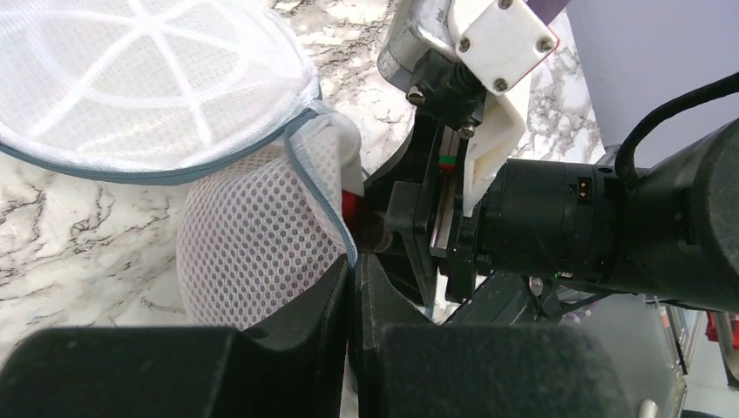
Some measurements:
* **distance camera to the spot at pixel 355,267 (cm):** 12.5
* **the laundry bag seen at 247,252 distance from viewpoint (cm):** 16.7
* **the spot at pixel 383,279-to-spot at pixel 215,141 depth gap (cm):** 6.4
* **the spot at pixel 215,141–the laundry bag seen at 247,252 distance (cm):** 5.5
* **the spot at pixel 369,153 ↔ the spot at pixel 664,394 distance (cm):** 82.4
